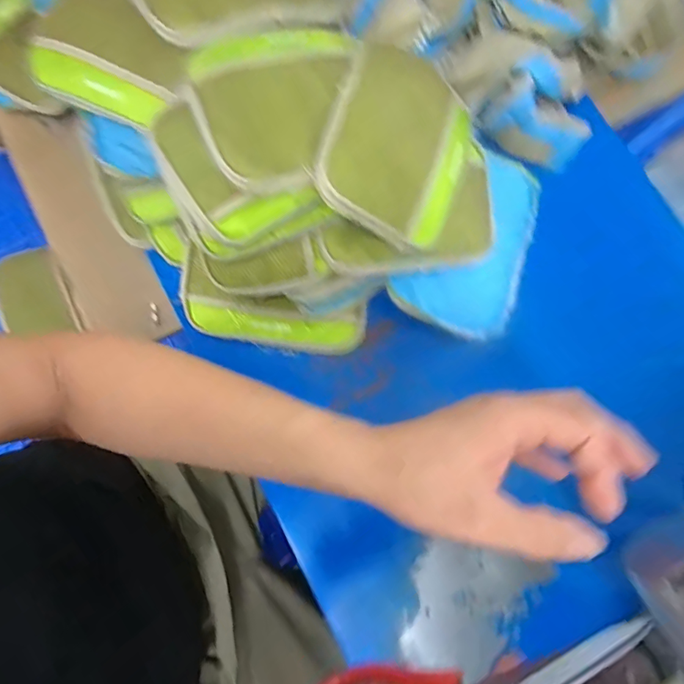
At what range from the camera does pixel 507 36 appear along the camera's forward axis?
48.5 cm

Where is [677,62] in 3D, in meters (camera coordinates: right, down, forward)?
(0.456, -0.379, 0.601)

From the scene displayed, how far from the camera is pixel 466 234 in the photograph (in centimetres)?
45.0

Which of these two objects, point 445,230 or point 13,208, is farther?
point 13,208

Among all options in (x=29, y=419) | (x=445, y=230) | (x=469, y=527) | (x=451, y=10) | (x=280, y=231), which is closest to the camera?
(x=469, y=527)

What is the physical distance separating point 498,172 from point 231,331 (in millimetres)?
331

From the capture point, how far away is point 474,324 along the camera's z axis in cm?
45.6

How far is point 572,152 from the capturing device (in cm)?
51.2

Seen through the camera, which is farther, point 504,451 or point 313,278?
point 313,278

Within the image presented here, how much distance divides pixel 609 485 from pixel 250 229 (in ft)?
1.044

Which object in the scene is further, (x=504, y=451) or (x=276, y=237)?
(x=276, y=237)

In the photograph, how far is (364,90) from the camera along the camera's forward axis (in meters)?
0.385

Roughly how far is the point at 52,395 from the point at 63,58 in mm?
313

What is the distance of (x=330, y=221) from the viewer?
395 mm

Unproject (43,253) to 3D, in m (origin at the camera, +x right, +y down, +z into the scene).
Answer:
(-0.508, -0.150, 0.752)

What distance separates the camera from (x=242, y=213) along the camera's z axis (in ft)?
1.246

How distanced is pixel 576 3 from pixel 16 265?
0.898 metres

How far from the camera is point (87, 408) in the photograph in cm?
28.3

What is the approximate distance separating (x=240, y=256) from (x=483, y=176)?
0.269m

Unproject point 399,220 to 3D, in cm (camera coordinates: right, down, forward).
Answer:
(5.2, -10.8, 39.5)

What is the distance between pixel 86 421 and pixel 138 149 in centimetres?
25.1

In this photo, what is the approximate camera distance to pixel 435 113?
42.0 centimetres

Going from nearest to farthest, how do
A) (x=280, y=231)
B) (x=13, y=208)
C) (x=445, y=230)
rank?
(x=280, y=231)
(x=445, y=230)
(x=13, y=208)
